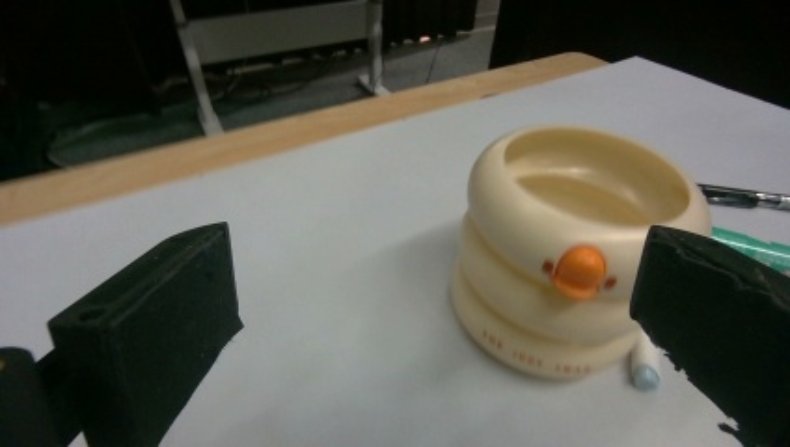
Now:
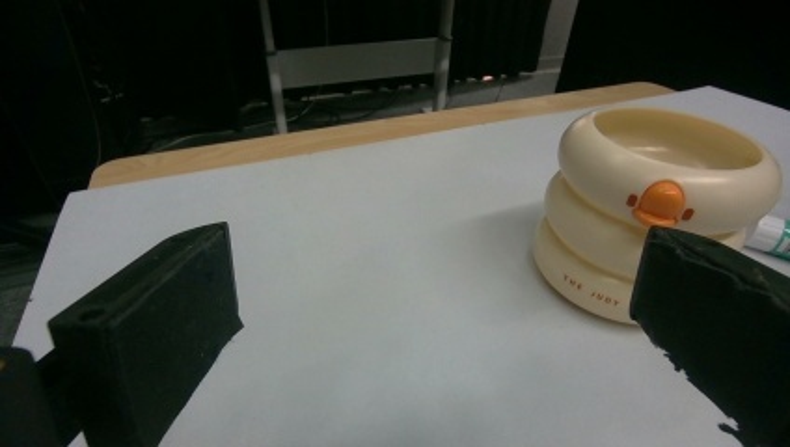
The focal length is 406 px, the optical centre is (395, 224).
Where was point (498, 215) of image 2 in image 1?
[417, 240]
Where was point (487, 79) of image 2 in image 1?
[424, 40]
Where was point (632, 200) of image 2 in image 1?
[548, 267]
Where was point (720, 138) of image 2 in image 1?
[645, 163]
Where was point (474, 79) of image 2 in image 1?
[410, 40]
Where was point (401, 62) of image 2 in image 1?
[330, 28]
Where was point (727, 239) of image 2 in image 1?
hidden
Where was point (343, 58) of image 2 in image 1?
[266, 27]
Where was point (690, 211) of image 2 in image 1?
[612, 279]
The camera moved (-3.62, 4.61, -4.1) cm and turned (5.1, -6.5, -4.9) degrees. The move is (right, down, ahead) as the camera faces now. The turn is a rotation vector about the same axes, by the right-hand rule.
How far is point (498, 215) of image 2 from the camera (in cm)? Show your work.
Same point in image 1: (417, 240)
Lens distortion: small
Without the rotation = (417, 240) rotated by (-5.1, 6.5, 4.9) degrees = (461, 281)
Shift in y = 281 - 215 = 66 px
Pixels from centre = 281 - 224 = 57 px
Depth = (focal length * move down - pixels from centre * move ahead) / shift = (406 * 4.61 - 57 * (-4.1)) / 66 = (1871.66 - (-233.7)) / 66 = 2105.36 / 66 = 31.9 cm
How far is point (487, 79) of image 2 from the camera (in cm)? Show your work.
Same point in image 1: (424, 40)
Lens distortion: small
Without the rotation = (424, 40) rotated by (-5.1, 6.5, 4.9) degrees = (483, 84)
Shift in y = 84 - 79 = 5 px, too small to triangulate
Depth by eye ≈ 255.0 cm
